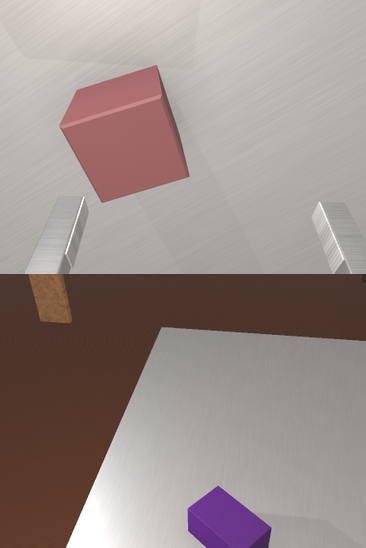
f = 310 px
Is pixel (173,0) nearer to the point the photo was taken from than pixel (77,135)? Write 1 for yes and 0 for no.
0

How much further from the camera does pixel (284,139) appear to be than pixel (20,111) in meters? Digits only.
0.038

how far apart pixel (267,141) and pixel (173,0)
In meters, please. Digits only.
0.126

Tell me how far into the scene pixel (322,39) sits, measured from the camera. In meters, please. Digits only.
0.206

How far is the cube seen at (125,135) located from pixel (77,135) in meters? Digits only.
0.024

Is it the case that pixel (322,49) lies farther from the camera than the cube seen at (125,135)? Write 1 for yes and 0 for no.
1

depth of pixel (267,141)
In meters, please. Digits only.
0.241

